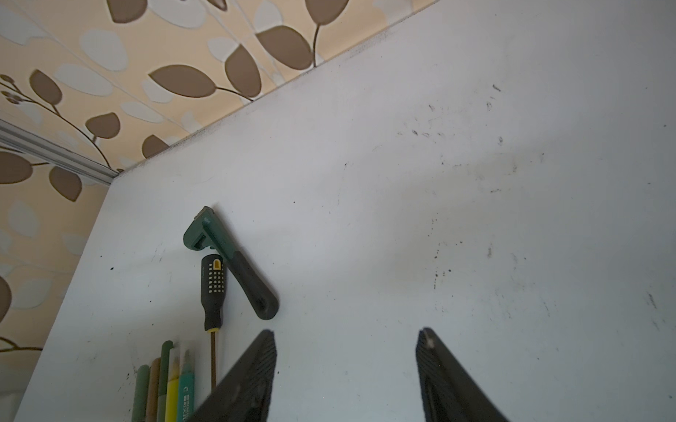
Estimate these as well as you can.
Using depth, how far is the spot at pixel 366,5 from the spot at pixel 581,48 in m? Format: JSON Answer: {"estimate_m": 0.30}
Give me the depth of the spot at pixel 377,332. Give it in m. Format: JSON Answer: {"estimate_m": 0.24}
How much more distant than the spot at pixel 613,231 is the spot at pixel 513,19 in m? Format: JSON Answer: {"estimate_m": 0.11}
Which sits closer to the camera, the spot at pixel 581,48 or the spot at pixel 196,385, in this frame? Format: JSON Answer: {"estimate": "spot at pixel 581,48"}
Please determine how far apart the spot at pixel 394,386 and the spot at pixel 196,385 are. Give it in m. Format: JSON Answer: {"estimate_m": 0.25}
